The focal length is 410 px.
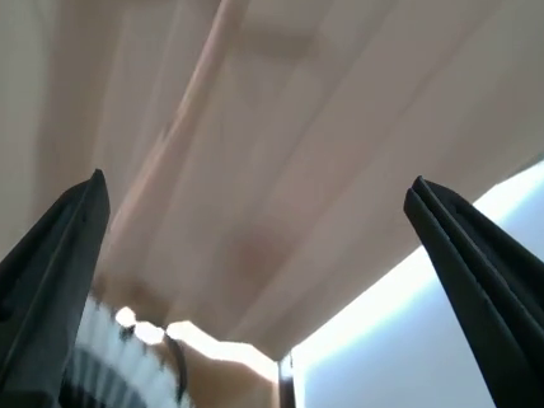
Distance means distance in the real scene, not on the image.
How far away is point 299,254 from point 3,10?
2.278 ft

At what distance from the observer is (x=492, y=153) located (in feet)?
2.42

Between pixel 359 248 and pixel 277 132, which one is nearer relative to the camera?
pixel 277 132

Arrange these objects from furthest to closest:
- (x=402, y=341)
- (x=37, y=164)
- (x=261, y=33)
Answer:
(x=402, y=341) → (x=37, y=164) → (x=261, y=33)

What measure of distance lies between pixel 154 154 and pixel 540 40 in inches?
22.99

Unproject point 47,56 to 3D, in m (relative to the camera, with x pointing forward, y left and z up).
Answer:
(0.544, 0.309, 0.204)

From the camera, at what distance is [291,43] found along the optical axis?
0.56m

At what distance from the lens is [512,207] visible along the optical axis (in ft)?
2.63

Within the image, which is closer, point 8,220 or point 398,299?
point 8,220

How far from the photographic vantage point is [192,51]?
56.1 cm

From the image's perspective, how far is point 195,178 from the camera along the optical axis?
740mm

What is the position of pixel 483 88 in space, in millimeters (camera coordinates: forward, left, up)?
(642, -311, 171)

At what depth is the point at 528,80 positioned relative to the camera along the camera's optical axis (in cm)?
63.8

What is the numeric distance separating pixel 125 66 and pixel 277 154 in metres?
0.28

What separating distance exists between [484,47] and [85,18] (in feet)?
1.76

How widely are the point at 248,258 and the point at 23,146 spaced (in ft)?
1.66

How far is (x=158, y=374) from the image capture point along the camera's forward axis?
26.12 inches

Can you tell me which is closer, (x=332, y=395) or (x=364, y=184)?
(x=364, y=184)

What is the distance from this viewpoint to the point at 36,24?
0.51 meters

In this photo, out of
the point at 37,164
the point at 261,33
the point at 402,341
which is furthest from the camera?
the point at 402,341

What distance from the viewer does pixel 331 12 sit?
0.54m

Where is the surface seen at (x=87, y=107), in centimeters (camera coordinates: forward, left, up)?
(61.9, 28.6, 15.0)

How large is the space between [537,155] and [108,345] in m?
0.81
